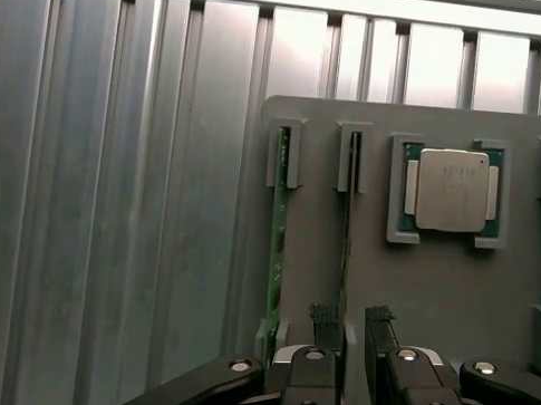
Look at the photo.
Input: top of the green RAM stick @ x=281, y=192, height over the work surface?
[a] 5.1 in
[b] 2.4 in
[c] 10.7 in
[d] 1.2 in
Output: d
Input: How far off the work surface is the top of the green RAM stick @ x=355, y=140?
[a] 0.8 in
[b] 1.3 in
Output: b
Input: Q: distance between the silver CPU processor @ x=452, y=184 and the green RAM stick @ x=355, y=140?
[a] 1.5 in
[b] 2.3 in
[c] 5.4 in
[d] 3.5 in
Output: b
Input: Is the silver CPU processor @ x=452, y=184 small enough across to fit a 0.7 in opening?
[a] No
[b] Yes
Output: a
